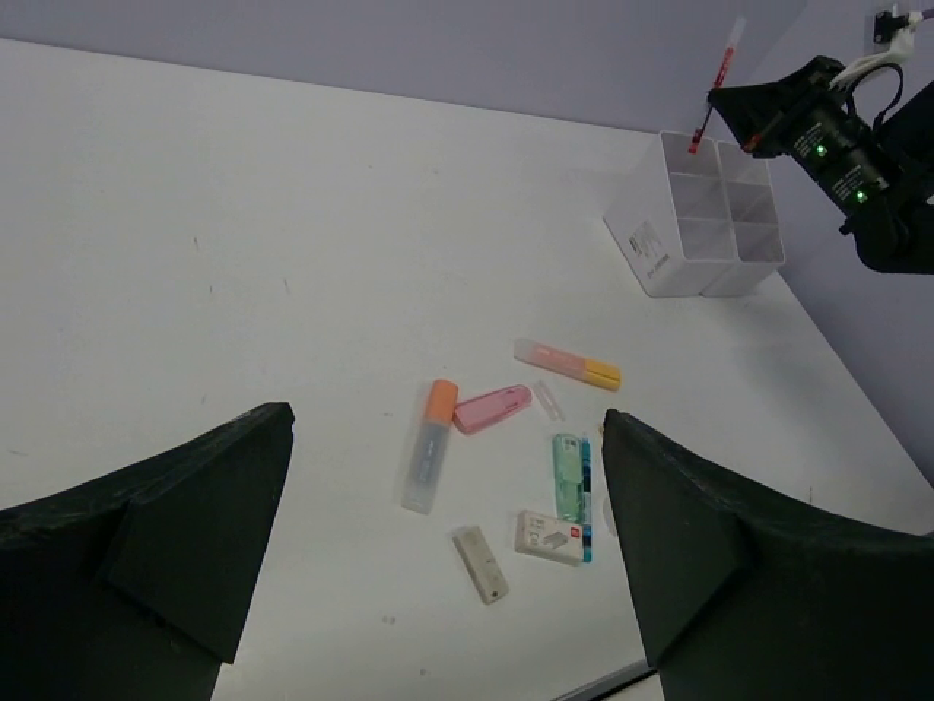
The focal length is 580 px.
Would lining up on the marker at pixel (585,444) mean heading right? Answer in JSON.

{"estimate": true}

How far does the hand need to go straight ahead to be even with the cap at pixel (442,400)? (in cm) A rough figure will do. Answer in JSON.

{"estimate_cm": 20}

Along the viewing direction, how far away is the marker at pixel (585,444)? (in cm) A rough figure will do. Answer in JSON.

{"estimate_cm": 54}

In order to align with the cap at pixel (442,400), should the arm translate left or right? Answer in JSON.

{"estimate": "left"}

